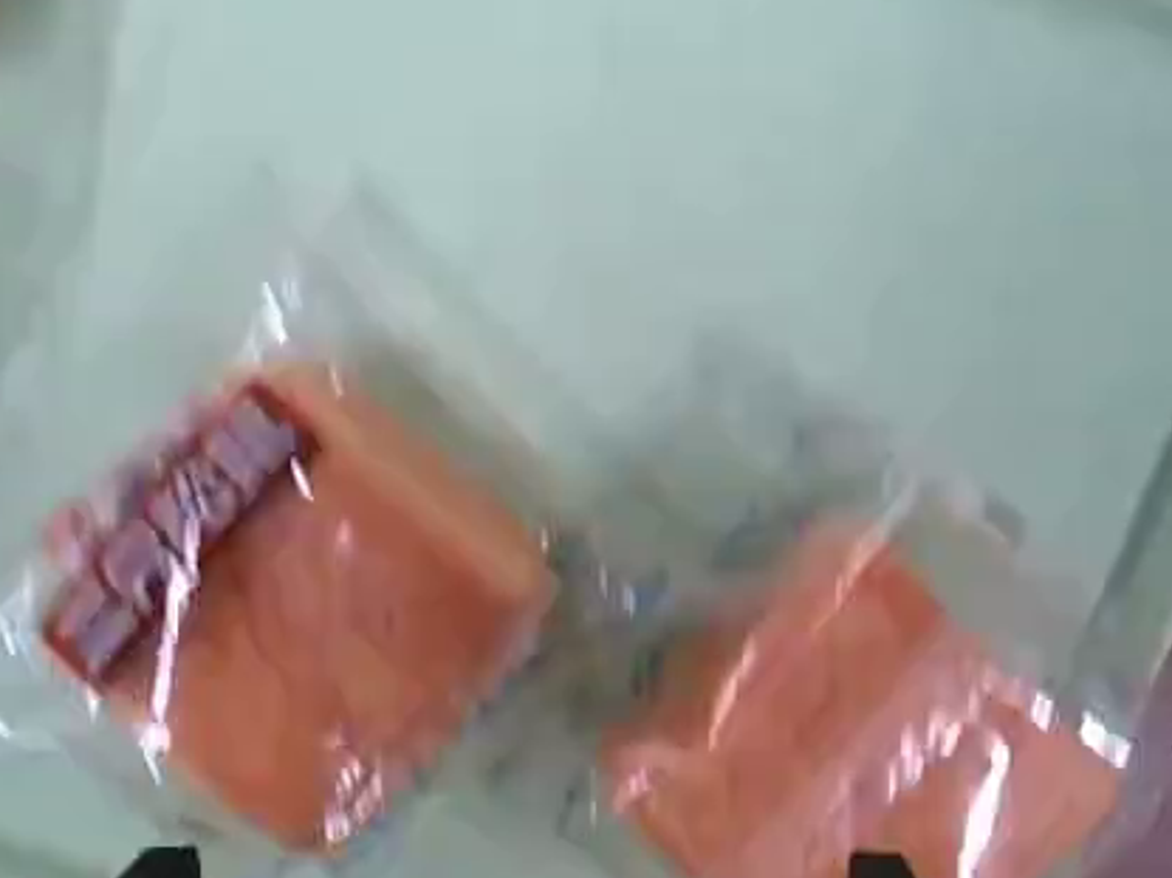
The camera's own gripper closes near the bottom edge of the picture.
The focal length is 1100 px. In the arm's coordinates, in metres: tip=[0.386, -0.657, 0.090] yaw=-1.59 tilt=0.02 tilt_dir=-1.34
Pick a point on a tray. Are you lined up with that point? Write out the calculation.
Tray: at (682, 74)
Spot straight below the gripper: (552, 694)
Error right in the image ≈ 0.028 m
Error up in the image ≈ 0.132 m
Image right, in the arm's axes = (cos(yaw), sin(yaw)) = (cos(-1.59), sin(-1.59)) = (-0.019, -1.000)
Image up, in the arm's axes = (-sin(yaw), cos(yaw)) = (1.000, -0.019)
Move = error right × image right + error up × image up = 0.028 × (-0.019, -1.000) + 0.132 × (1.000, -0.019) = (0.131, -0.031) m
Goal = tip + move = (0.386, -0.657) + (0.131, -0.031) = (0.517, -0.688) m
Distance to move = √(0.131² + (-0.031)²) = 0.135 m
Lined up (within 0.02 m)? 0.135 ≥ 0.02, so no
